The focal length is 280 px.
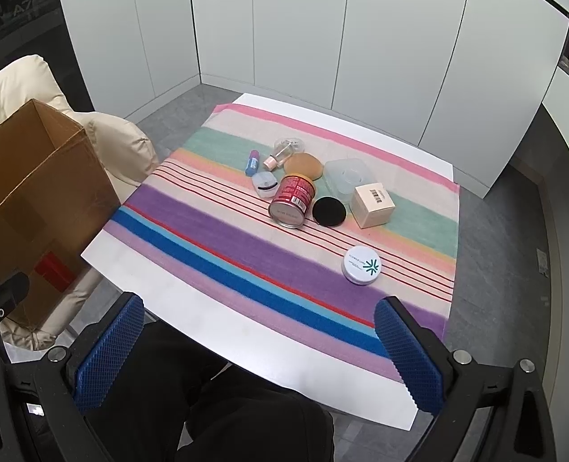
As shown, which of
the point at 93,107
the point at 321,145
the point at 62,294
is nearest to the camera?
the point at 62,294

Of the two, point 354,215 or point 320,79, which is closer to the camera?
point 354,215

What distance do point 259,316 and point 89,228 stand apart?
305mm

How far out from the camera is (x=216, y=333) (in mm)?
318

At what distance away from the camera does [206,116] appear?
1.330 m

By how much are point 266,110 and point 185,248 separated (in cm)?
37.7

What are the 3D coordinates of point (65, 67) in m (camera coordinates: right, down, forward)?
(-0.913, -0.693, 0.734)

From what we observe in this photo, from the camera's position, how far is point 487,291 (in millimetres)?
861

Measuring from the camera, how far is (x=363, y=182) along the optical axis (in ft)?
1.460

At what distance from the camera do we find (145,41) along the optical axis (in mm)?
1020

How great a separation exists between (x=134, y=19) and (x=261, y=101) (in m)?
0.990

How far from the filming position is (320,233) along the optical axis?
0.410 metres

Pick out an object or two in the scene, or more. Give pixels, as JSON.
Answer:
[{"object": "grey tiled floor", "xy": [494, 248]}]

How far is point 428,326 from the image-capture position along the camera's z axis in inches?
13.16

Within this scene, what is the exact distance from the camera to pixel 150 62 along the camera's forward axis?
1138mm

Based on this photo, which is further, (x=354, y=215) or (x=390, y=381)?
(x=354, y=215)

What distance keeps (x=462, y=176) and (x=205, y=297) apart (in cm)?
129.7

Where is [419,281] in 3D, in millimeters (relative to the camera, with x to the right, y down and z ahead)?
(203, 77, 374)
